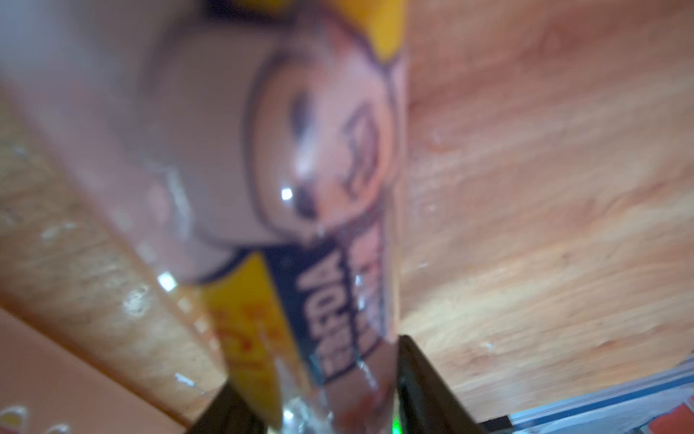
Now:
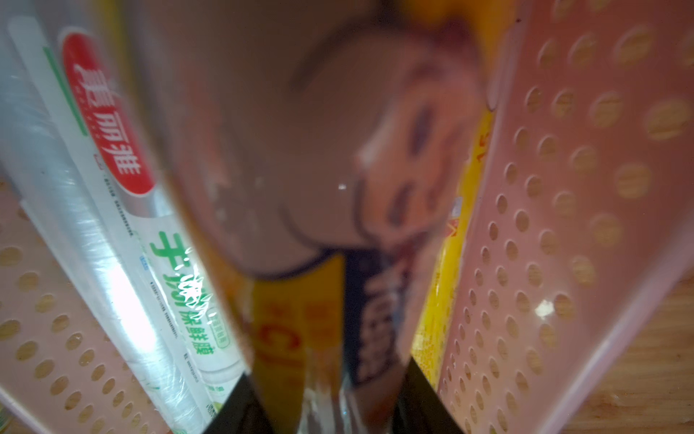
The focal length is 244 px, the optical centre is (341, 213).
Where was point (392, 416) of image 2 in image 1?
on the gripper
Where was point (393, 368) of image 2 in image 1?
on the gripper
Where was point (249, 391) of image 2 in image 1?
on the gripper
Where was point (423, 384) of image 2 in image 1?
on the gripper
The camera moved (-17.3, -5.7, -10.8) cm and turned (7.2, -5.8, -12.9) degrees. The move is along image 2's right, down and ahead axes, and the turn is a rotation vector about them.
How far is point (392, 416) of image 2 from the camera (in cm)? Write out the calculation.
In image 1: it moves with the camera, so can't triangulate
Depth by eye ≈ 6.2 cm
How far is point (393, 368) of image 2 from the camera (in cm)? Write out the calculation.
In image 1: it moves with the camera, so can't triangulate
Depth by eye ≈ 6.5 cm
